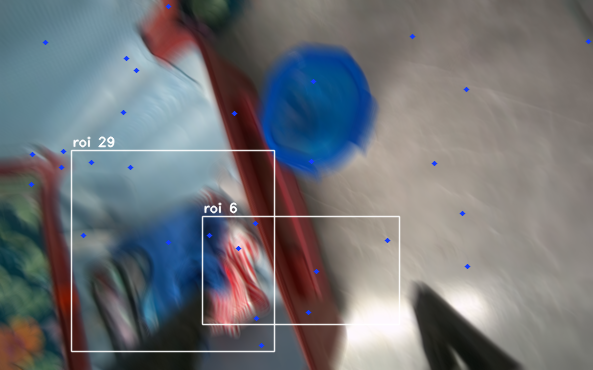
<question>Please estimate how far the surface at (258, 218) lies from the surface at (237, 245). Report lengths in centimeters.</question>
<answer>12.0</answer>
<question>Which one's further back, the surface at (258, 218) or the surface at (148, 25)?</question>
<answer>surface at (148, 25)</answer>
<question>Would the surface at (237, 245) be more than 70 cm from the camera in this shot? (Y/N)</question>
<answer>N</answer>
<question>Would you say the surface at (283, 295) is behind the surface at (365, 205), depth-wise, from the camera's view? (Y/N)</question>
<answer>N</answer>
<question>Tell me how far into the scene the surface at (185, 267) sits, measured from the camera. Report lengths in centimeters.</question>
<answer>26.7</answer>
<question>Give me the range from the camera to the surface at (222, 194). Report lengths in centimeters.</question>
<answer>33.9</answer>
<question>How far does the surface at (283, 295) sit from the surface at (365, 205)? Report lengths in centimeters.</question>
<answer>15.3</answer>
